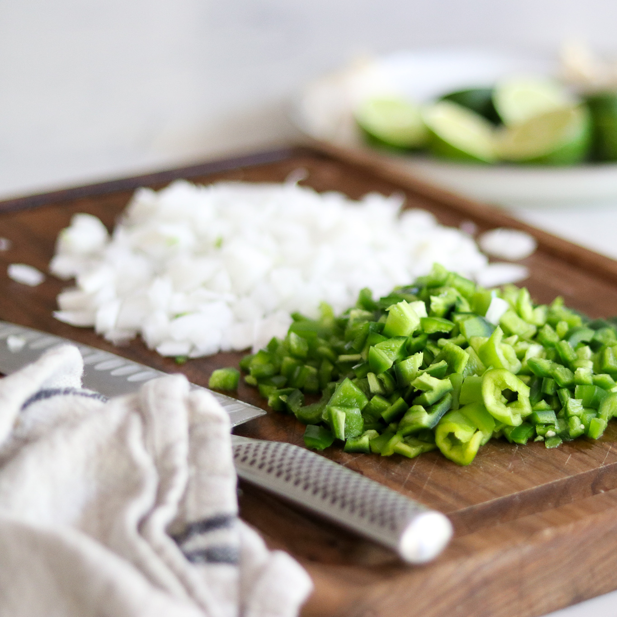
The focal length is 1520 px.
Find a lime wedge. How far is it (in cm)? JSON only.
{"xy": [549, 138], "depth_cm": 80.0}
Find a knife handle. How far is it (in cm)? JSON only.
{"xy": [342, 498], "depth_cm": 46.2}
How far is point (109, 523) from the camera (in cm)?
45.6
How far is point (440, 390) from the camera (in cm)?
51.8
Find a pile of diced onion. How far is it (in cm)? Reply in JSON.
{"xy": [247, 263], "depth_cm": 60.7}
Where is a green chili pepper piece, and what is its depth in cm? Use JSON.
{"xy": [500, 400], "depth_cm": 51.9}
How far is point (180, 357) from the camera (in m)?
0.578
